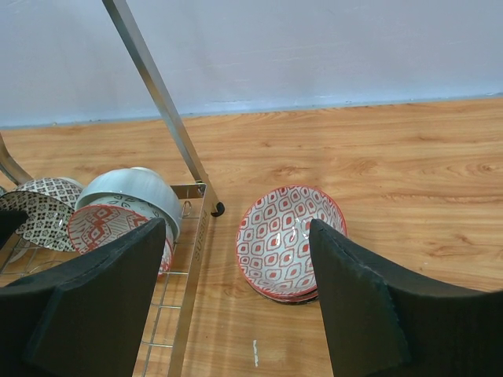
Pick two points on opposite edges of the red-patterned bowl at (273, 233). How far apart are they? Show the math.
Actual size ≈ 11.7 cm
Edge pixels: (258, 290), (314, 189)
Size in pixels = sqrt((314 - 258)^2 + (290 - 189)^2) = 115 px
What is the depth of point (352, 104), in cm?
56.7
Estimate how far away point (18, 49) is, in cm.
58.3
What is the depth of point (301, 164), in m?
0.483
